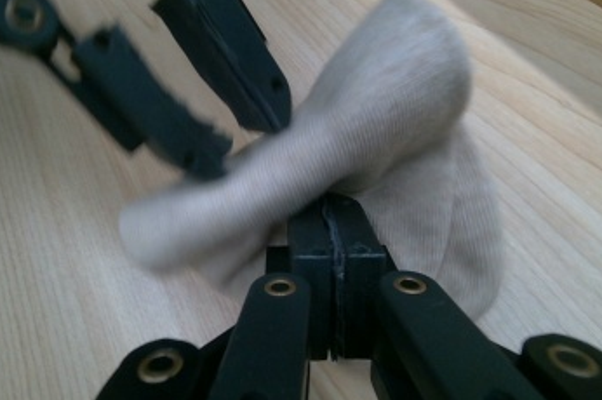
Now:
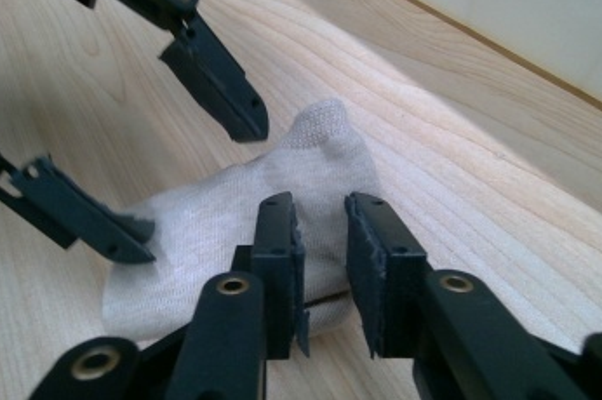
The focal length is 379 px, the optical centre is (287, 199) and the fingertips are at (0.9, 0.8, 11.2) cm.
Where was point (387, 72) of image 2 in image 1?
[444, 8]
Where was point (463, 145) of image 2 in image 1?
[525, 91]
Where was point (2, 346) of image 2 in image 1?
[38, 269]
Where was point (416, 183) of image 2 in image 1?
[470, 129]
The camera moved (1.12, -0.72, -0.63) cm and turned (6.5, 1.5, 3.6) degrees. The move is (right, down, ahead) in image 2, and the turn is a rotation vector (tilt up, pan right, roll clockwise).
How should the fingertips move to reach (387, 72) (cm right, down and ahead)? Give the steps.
Match in image 1: (444, 8)
Lens distortion: small
Corrected for the turn = (444, 8) rotated by (-6.5, -1.5, -3.6) degrees = (415, 52)
Shift in x = 415 − 387 = 28 px
Pixels from centre = 415 − 287 = 128 px
Depth = (focal length × move right − pixels from centre × move ahead) ÷ shift = (379 × 1.12 − 128 × (-0.63)) ÷ 28 = (424.48 − (-80.64)) ÷ 28 = 505.12 ÷ 28 = 18.0 cm
Right of the camera = (x − centre x) × depth ÷ focal length = (387 − 287) × 18.0 ÷ 379 = 4.7 cm
Down from the camera = (y − centre y) × depth ÷ focal length = (72 − 199) × 18.0 ÷ 379 = -6.0 cm
From the fingertips = (right, down, depth) − fingertips = (4.7, -6.0, 18.0) − (0.9, 0.8, 11.2) = (3.8, -6.8, 6.8) cm
Between the fingers? no
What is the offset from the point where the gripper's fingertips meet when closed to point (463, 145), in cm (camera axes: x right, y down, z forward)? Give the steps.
Match in image 1: (525, 91)
Lens distortion: small
Corrected for the turn = (525, 91) rotated by (-6.5, -1.5, -3.6) degrees = (500, 124)
Shift in x = 500 − 463 = 37 px
Pixels from centre = 500 − 287 = 213 px
Depth = (focal length × move right − pixels from centre × move ahead) ÷ shift = (379 × 1.12 − 213 × (-0.63)) ÷ 37 = (424.48 − (-134.19)) ÷ 37 = 558.67 ÷ 37 = 15.1 cm
Right of the camera = (x − centre x) × depth ÷ focal length = (463 − 287) × 15.1 ÷ 379 = 7.0 cm
Down from the camera = (y − centre y) × depth ÷ focal length = (145 − 199) × 15.1 ÷ 379 = -2.2 cm
From the fingertips = (right, down, depth) − fingertips = (7.0, -2.2, 15.1) − (0.9, 0.8, 11.2) = (6.1, -3.0, 3.9) cm
Between the fingers? no
